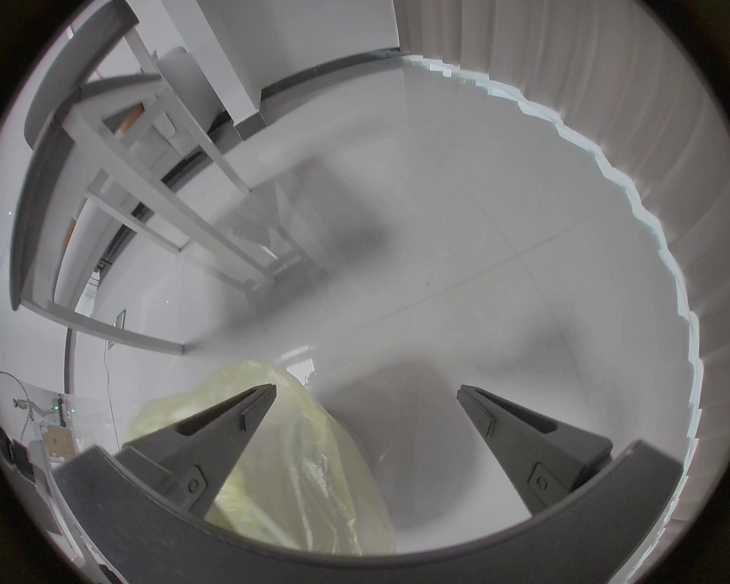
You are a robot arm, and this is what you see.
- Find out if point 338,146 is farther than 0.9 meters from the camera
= no
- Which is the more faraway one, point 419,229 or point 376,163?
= point 376,163
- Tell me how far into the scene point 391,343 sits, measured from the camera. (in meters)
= 0.305
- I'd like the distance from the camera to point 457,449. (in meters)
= 0.230
